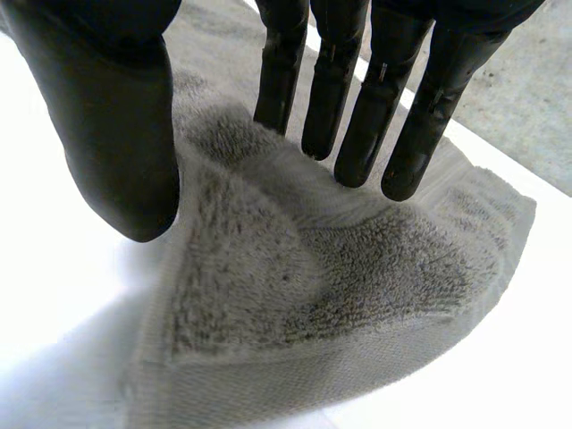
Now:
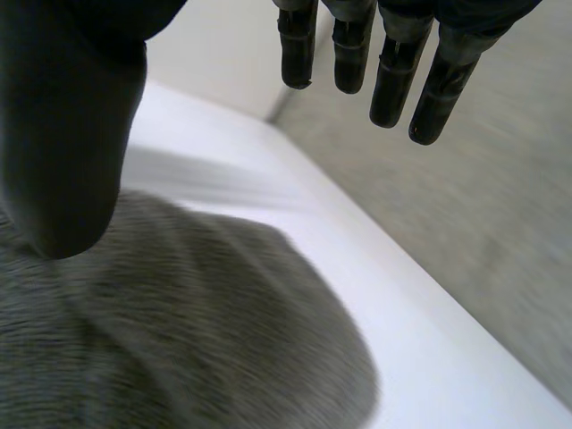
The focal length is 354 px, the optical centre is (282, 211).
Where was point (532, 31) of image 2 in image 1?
out of view
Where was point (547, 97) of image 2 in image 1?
out of view
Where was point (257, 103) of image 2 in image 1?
out of view
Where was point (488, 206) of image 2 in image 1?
out of view
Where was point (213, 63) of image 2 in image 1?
out of view
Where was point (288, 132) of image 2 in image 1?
out of view
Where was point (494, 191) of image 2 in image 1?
out of view
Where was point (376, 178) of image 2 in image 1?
out of view
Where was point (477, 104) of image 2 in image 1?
out of view
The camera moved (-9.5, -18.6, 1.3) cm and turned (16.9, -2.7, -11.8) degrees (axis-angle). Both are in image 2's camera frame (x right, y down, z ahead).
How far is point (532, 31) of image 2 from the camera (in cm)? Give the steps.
In image 1: out of view, so can't triangulate
Depth ~ 57.4 cm
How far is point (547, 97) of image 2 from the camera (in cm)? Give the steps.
In image 1: out of view, so can't triangulate
Depth ~ 55.5 cm
